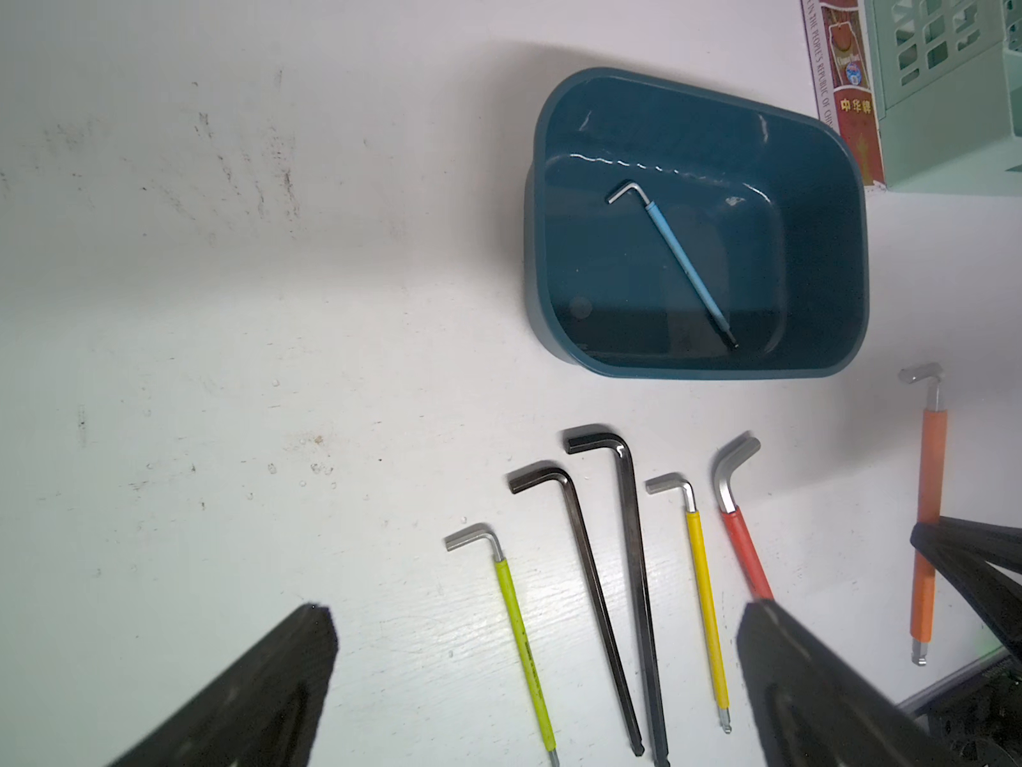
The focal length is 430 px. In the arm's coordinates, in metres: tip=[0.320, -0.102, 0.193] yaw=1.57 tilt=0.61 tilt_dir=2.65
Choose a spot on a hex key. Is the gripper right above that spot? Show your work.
Hex key: at (540, 472)
Spot straight below the gripper: (448, 483)
Gap right in the image ≈ 0.059 m
Gap up in the image ≈ 0.004 m
Image right, in the arm's axes = (cos(yaw), sin(yaw)) = (cos(1.57), sin(1.57)) = (0.001, 1.000)
Image up, in the arm's axes = (-sin(yaw), cos(yaw)) = (-1.000, 0.001)
Move = gap right × image right + gap up × image up = 0.059 × (0.001, 1.000) + 0.004 × (-1.000, 0.001) = (-0.004, 0.059) m
New position = tip + move = (0.320, -0.102) + (-0.004, 0.059) = (0.316, -0.043) m
Distance to move = √((-0.004)² + 0.059²) = 0.059 m
Lined up (within 0.02 m)? 0.059 ≥ 0.02, so no
